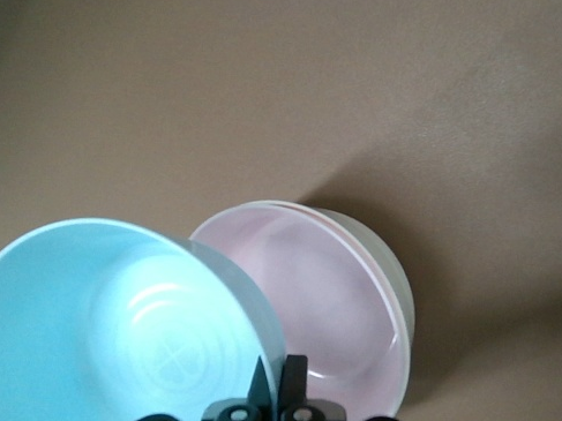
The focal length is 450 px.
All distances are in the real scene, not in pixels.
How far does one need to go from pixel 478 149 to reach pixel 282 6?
123 mm

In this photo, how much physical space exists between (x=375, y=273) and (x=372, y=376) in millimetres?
63

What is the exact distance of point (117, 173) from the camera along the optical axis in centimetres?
32.0

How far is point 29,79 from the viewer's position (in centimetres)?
35.9

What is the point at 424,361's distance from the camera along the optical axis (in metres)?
0.217

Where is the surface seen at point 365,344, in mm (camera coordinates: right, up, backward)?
(43, -68, -221)

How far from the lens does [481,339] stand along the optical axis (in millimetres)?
199

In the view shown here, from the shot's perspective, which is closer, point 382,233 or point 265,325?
point 265,325

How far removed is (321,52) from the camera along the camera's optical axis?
0.223 metres

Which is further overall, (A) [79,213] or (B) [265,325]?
(A) [79,213]

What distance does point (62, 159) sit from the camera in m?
0.353

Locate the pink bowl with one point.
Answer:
(335,287)

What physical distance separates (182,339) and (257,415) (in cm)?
7.4

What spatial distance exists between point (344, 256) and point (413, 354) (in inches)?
2.41

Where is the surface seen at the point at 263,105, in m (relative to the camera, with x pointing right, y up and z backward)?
(-0.009, 0.057, -0.246)

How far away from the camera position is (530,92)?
17.4 centimetres

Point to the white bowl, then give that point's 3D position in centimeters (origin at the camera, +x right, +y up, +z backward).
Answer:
[387, 264], at (4.8, -2.4, -19.6)

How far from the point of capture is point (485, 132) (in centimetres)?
18.6

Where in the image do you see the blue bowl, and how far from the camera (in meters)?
(104, 345), 0.186 meters

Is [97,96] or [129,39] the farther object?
[97,96]
